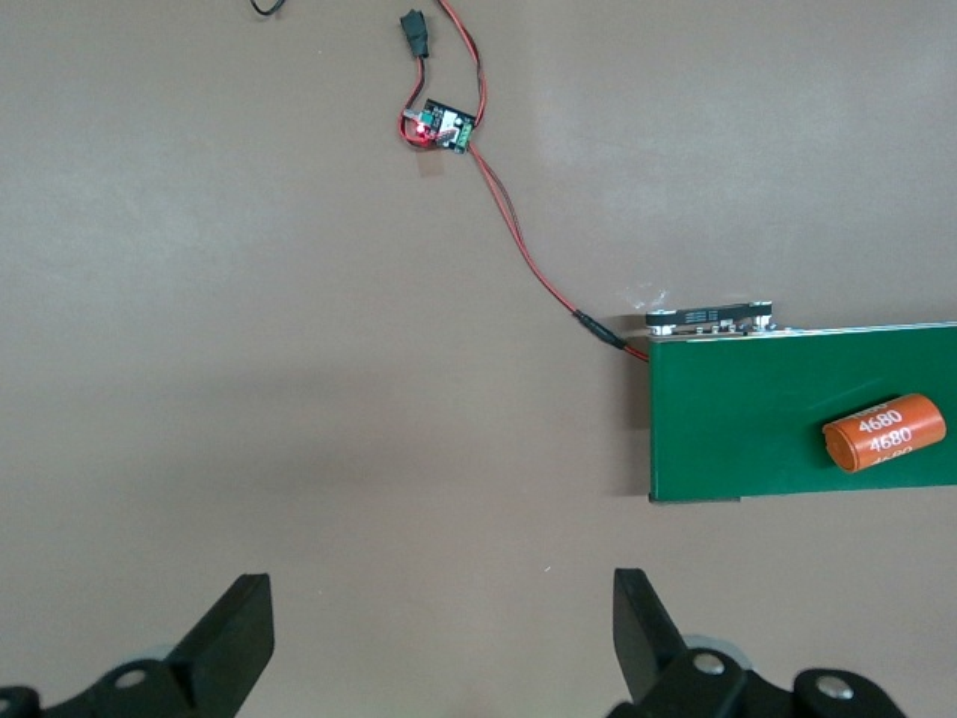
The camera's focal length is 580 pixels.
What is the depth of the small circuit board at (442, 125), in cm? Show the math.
Physical size ≈ 6.1 cm
Edges: (408, 112), (469, 136)
Size in the image = √((469 − 408)² + (136 − 112)²) = 66 px
Depth = focal length × physical size ÷ size in the image = 580 × 6.1 ÷ 66 = 53.6 cm
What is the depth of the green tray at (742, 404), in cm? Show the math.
Physical size ≈ 14.4 cm
Edges: (799, 333), (808, 491)
Size in the image = √((808 − 799)² + (491 − 333)²) = 158 px
Depth = focal length × physical size ÷ size in the image = 580 × 14.4 ÷ 158 = 52.9 cm
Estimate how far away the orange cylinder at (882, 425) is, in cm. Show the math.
Physical size ≈ 4.6 cm
Edges: (875, 405), (893, 457)
Size in the image = √((893 − 875)² + (457 − 405)²) = 55 px
Depth = focal length × physical size ÷ size in the image = 580 × 4.6 ÷ 55 = 48.5 cm
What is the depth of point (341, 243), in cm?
56.7
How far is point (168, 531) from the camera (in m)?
0.63
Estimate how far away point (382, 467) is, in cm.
60.8
